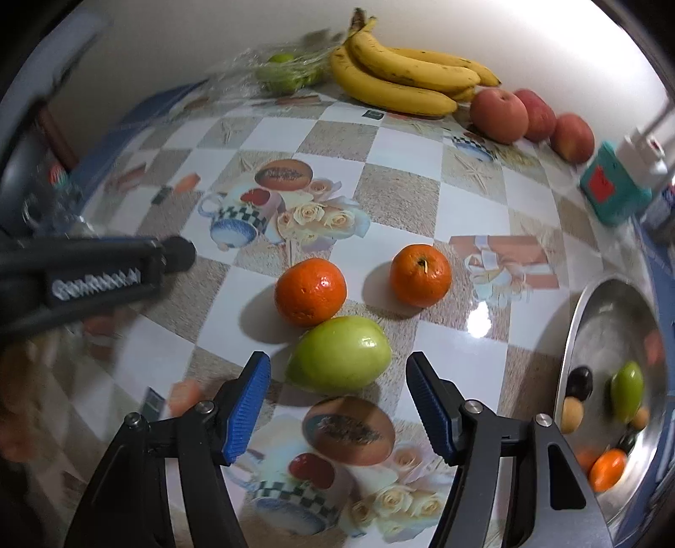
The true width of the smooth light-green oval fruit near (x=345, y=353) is 2.0 inches.
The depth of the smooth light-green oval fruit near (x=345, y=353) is 4.4 inches.
